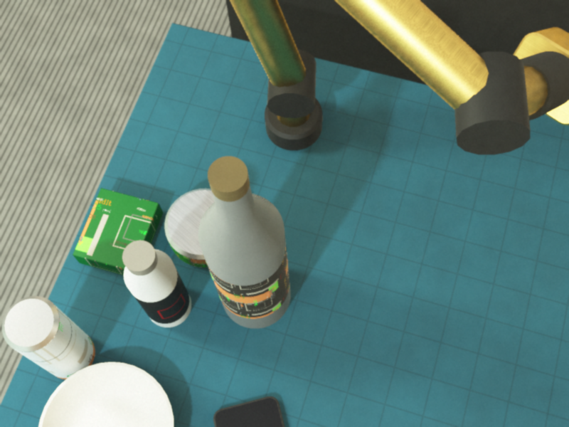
[request] 100 centimetres: is the bottle at pixel x=156, y=284 farther than that from the camera?
[reply] Nope
[request] Please report the distance between the lens and the can at pixel x=48, y=336. A rough figure will do. Spell it out.
[reply] Seventy centimetres
[request] The point at x=291, y=287 vs the point at x=49, y=86: is the first one nearer the camera?
[reply] Yep
[request] camera to the point at x=484, y=98 longer than camera to the point at x=560, y=359?
[reply] Nope
[request] The box at pixel x=116, y=229 is how far from the camera? A rough figure will do. Spell it out.
[reply] Eighty-five centimetres
[request] Estimate how far from the lens the point at x=190, y=151 is. A rough figure will do. Spell it out.
[reply] Ninety-two centimetres
[request] What depth would a depth sensor at the camera report for the point at x=83, y=200? A rough figure will do. Spell it out.
[reply] One hundred ninety-three centimetres
